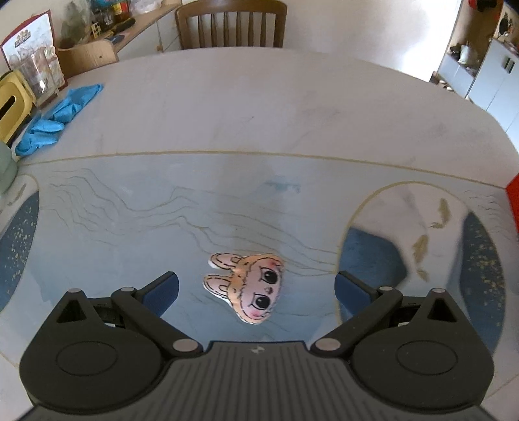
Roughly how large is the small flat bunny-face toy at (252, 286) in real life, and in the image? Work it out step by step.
Actual size ≈ 5.2 cm
Opposite edges: (207, 275), (279, 293)
Size in pixels = √((279 - 207)² + (293 - 275)²) = 74 px
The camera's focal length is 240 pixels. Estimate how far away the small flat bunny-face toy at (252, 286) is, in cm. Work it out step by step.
Depth = focal length · actual size / size in pixels = 240 · 5.2 / 74 = 16.9 cm
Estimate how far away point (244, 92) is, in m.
0.316
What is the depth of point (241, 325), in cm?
17.3
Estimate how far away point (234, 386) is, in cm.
4.5
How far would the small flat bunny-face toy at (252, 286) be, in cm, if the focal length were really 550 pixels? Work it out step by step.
Depth = focal length · actual size / size in pixels = 550 · 5.2 / 74 = 38.6 cm
